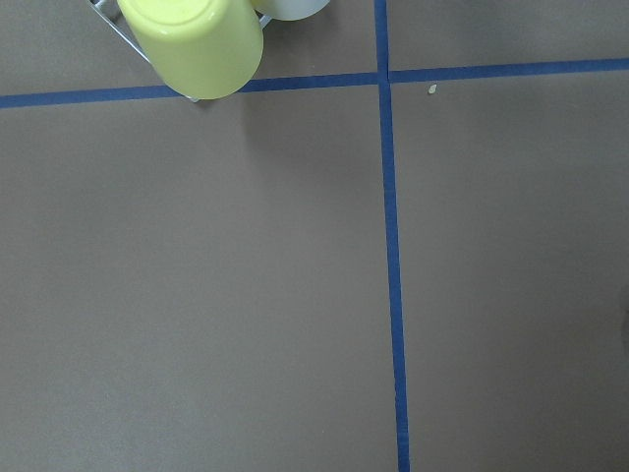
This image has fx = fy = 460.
What's the camera depth reading for the surface at x=342, y=390 in inches? Tell me briefly. Around 15.2 in.
How far back from the lens is the surface at x=95, y=31 in inches? Tell me briefly. Around 14.5 in.
How far away does the surface at x=601, y=136 sit from the point where this was shot in inches? Tell me briefly. Roughly 14.8 in from the viewpoint.
I want to know how far the surface at x=216, y=127 is from the camera. I need it in inches. Tell me briefly. 14.7 in, roughly.
How far would I have to move to get from the surface at x=95, y=31 to the surface at x=216, y=127 in a straight line in inches? Answer in a sentence. I'd say 4.9 in.
What's the camera's distance to the surface at x=142, y=364 in inches? Tell me briefly. Maybe 15.1 in.
